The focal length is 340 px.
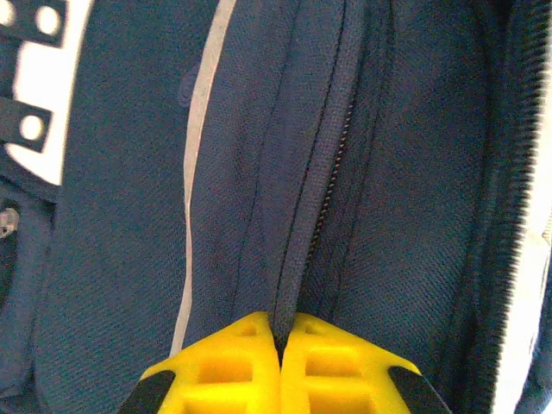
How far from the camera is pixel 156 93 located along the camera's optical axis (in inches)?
6.17

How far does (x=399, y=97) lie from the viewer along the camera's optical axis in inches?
4.07

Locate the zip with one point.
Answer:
[334,173]

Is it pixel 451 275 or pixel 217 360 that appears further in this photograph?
pixel 451 275

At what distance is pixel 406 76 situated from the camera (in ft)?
0.339

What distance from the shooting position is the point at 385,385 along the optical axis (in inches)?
2.30

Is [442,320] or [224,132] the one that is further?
[224,132]

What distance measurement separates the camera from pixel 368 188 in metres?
0.104

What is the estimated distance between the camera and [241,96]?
118 millimetres

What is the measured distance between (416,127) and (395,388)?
0.076 metres

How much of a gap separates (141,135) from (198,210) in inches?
2.29

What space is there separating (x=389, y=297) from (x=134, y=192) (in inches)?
4.69

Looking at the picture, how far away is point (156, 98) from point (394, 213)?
11.9cm

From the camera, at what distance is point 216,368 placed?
7.0 centimetres

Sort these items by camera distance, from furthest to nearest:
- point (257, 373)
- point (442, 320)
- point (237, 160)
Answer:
point (237, 160)
point (442, 320)
point (257, 373)

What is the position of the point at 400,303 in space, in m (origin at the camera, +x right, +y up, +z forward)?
(0.035, -0.028, 0.096)

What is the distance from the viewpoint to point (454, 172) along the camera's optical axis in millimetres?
101

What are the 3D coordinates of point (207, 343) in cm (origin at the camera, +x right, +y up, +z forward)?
(-1.5, -3.0, 7.3)
